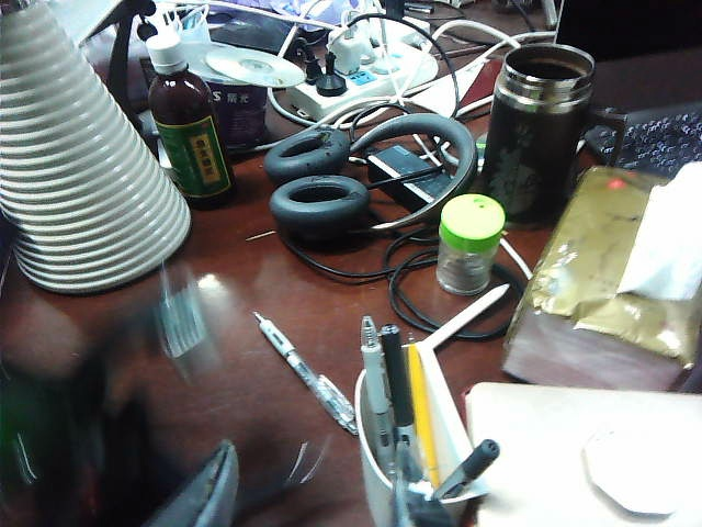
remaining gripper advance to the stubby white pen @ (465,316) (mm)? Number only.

274

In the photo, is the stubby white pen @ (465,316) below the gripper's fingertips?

no

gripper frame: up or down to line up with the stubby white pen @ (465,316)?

down

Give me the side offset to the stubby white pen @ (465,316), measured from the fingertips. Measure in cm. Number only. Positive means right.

+9.4

